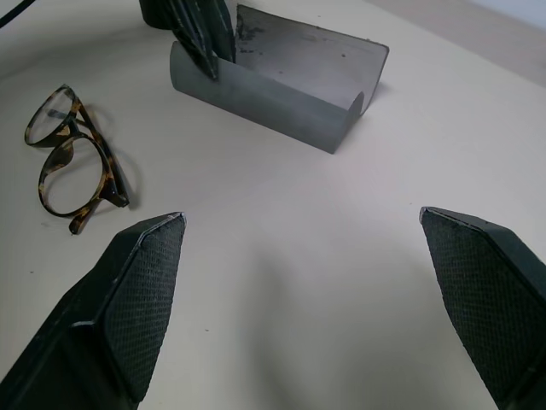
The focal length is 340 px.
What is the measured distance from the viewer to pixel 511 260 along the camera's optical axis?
6.6 centimetres

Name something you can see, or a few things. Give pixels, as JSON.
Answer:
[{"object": "glasses", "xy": [72, 154]}]

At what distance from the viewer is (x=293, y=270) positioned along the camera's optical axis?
176mm

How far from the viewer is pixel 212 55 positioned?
0.25 metres

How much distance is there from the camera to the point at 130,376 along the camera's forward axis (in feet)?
0.21

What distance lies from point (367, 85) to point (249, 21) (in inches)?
4.76

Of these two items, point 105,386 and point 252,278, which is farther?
point 252,278

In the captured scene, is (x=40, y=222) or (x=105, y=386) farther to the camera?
(x=40, y=222)

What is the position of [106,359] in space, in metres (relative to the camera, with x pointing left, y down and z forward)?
(0.029, 0.027, 0.059)

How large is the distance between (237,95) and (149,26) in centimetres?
19.7

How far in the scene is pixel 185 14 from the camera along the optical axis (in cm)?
22.8

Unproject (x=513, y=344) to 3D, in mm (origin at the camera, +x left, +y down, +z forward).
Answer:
(-46, 27, 63)

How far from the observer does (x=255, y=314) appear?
0.518ft

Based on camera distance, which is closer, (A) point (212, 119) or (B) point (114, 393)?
(B) point (114, 393)

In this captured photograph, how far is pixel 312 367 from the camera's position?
144 mm

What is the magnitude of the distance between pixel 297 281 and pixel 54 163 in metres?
0.16

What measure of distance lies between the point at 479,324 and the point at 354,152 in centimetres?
19.1

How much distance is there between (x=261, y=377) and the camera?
0.458 ft
